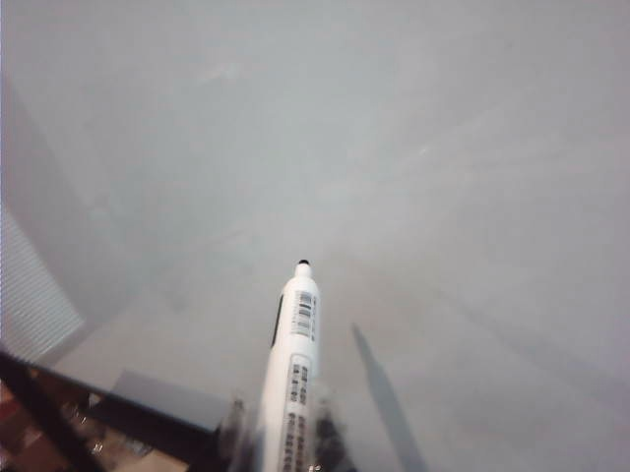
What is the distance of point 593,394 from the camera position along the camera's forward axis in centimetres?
19.3

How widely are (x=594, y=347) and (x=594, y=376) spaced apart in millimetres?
13

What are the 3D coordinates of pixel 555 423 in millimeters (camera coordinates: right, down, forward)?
(110, 88, 210)

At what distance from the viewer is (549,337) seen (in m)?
0.197

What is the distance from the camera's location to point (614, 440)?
0.196 meters

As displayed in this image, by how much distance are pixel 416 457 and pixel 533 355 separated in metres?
0.121

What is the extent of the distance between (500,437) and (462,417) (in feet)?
0.067

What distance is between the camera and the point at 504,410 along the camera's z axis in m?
0.224

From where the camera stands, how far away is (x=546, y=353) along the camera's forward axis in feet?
0.653

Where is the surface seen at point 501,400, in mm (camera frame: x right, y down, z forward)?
(89, 82, 222)

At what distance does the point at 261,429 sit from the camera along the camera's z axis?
0.103 m

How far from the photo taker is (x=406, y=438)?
0.278 metres

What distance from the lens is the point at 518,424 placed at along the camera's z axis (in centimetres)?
22.3

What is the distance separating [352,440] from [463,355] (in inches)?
4.87

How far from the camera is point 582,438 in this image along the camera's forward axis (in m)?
0.206

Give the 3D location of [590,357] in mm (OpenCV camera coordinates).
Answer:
(113, 52, 189)
